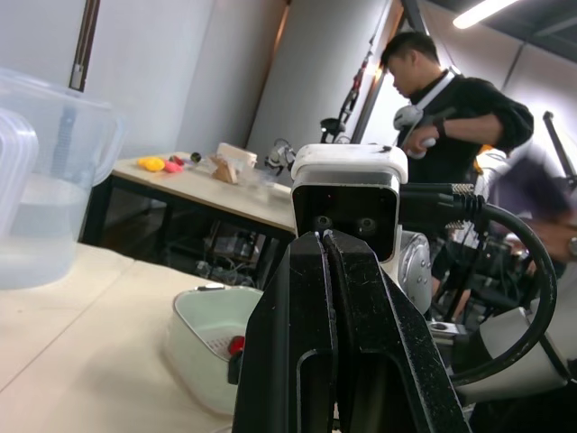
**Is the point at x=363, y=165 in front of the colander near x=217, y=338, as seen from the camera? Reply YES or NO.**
YES

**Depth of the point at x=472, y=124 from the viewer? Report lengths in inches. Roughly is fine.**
about 40 in

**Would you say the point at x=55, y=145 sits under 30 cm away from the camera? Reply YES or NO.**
NO

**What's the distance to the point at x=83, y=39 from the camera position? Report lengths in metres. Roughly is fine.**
about 0.98 m

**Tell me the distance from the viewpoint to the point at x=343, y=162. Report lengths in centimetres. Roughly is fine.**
about 15 cm

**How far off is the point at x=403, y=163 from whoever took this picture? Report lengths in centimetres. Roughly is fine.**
about 15 cm

